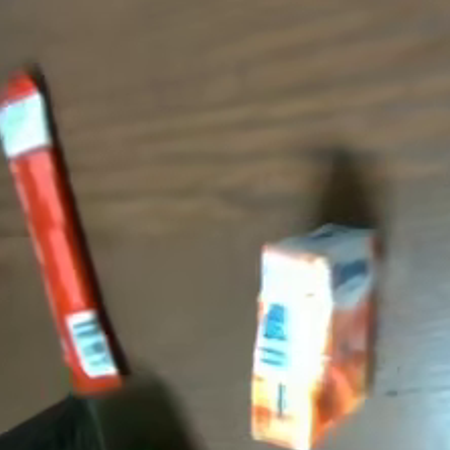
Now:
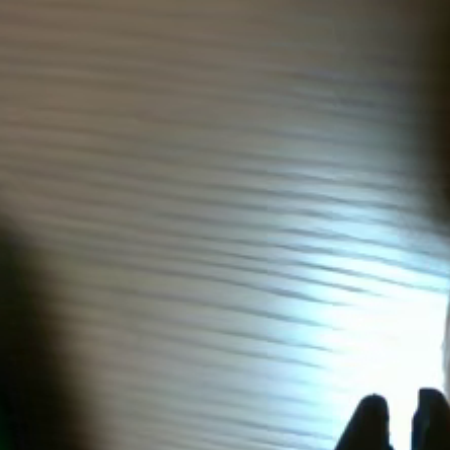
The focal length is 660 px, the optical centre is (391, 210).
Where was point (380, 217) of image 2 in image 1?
hidden
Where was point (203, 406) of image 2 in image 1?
[253, 446]
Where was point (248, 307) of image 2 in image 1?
hidden
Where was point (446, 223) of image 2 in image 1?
hidden
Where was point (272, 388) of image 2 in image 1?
hidden
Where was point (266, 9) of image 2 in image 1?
[231, 262]
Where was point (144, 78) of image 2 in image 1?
[195, 301]
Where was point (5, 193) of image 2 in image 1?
[154, 365]
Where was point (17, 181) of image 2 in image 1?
[157, 358]
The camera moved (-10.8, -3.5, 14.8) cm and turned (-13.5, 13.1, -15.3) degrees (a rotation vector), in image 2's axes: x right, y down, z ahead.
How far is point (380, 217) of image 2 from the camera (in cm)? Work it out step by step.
Same point in image 1: hidden, so can't triangulate
Depth by eye ≈ 12.7 cm
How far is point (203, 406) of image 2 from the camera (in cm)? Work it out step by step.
Same point in image 1: (253, 446)
Lens distortion: small
Without the rotation = (253, 446) rotated by (13.5, -13.1, 15.3) degrees = (56, 229)
Shift in y = 229 − 406 = -177 px
Pixels from centre = 229 − 210 = 19 px
Depth = (focal length × move down − pixels from centre × move ahead) ÷ shift = (660 × (-3.5) − 19 × 14.8) ÷ (-177) = (-2310 − 281.2) ÷ (-177) = -2591.2 ÷ (-177) = 14.6 cm
